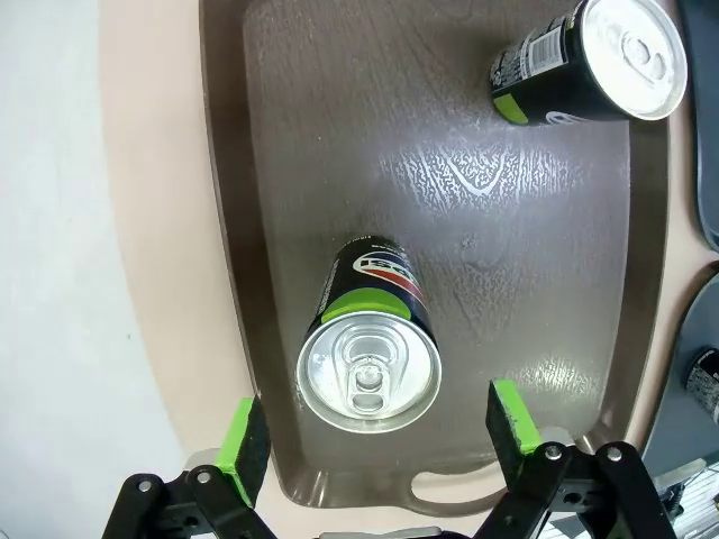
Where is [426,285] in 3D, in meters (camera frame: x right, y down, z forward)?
(0.043, 0.007, 0.256)

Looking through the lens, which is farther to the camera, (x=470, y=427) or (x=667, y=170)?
(x=470, y=427)

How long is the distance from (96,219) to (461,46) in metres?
0.267

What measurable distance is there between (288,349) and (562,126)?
0.233 metres

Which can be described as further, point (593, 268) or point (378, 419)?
point (593, 268)

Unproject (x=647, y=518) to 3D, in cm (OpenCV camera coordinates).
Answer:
(6.3, 5.4, 6.2)

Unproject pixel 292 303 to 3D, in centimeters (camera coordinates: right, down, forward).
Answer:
(-4.3, 1.9, 26.1)

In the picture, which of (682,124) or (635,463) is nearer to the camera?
(635,463)

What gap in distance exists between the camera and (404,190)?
23.8 centimetres

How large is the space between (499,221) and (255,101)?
0.543 feet

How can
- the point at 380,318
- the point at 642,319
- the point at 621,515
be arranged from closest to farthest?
1. the point at 621,515
2. the point at 380,318
3. the point at 642,319

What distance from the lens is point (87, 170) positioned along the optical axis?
0.235m

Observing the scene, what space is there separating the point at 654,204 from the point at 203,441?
1.277 feet

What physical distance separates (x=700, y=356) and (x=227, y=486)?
0.394m

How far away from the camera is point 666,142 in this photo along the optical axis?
0.667 feet

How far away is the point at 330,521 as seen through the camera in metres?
0.331

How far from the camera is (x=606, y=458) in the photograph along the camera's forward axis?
0.272 feet

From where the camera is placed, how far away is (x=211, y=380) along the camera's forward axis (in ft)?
0.928

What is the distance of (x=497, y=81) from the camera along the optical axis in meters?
0.199

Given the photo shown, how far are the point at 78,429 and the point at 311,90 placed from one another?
371 millimetres

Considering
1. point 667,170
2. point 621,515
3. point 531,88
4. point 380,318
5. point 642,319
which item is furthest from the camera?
point 642,319

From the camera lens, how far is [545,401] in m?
0.286

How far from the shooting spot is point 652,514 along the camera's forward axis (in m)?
0.062
